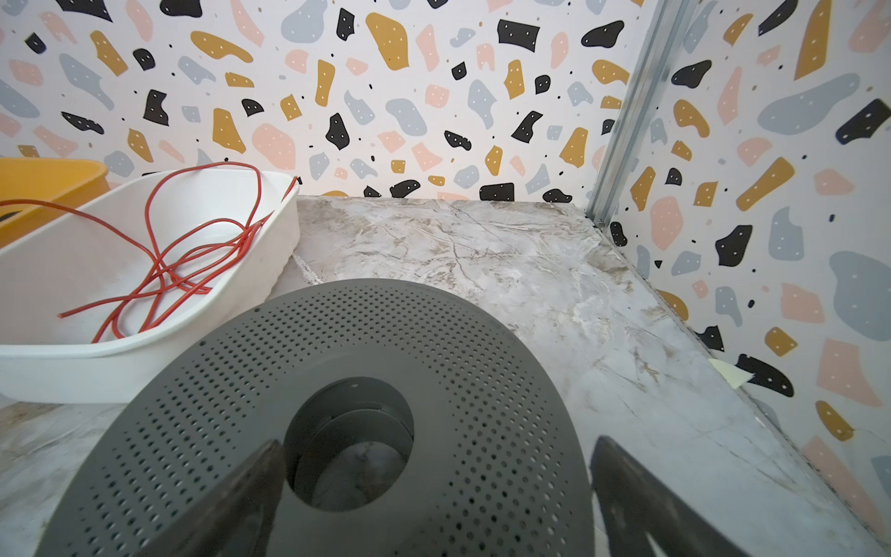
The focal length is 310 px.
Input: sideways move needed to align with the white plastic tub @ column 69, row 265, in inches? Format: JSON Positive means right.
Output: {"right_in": -11}
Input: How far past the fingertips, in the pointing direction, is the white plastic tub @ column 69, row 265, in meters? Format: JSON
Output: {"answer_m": 0.17}
